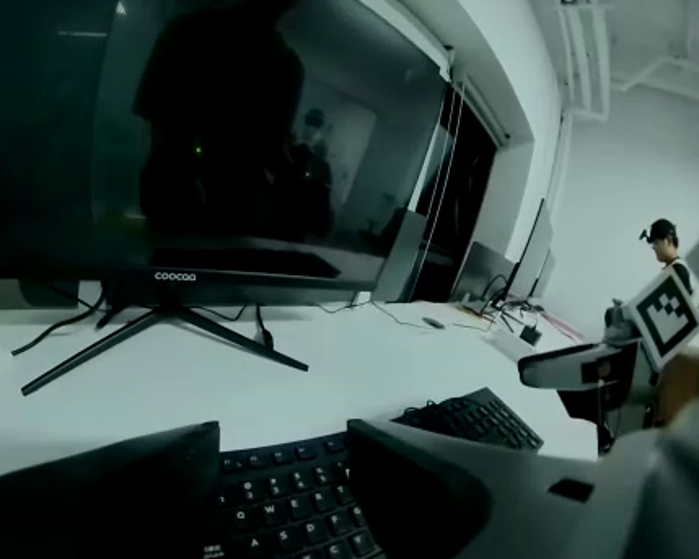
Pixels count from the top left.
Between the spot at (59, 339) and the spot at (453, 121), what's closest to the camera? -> Between the spot at (59, 339) and the spot at (453, 121), the one that comes first in depth is the spot at (59, 339).
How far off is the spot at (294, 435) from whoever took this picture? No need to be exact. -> Looking through the camera, the spot at (294, 435) is about 8 inches away.
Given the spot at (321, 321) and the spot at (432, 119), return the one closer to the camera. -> Of the two, the spot at (321, 321) and the spot at (432, 119), the one nearest the camera is the spot at (432, 119).
